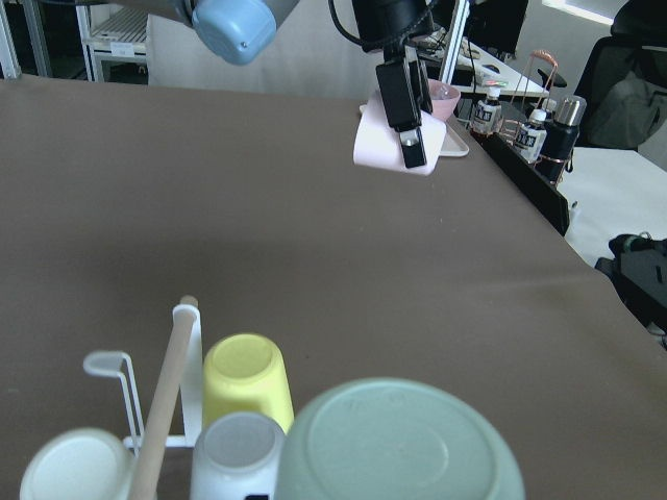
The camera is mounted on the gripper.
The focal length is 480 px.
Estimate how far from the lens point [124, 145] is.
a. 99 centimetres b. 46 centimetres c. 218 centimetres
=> a
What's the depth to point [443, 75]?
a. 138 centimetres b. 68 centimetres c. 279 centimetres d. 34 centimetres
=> a
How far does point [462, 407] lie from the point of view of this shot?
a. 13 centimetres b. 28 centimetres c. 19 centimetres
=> a
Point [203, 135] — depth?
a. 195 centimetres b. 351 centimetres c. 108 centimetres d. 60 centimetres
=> c
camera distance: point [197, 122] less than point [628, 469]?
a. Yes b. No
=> b
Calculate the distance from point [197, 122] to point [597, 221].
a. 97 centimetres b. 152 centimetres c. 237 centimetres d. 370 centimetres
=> a
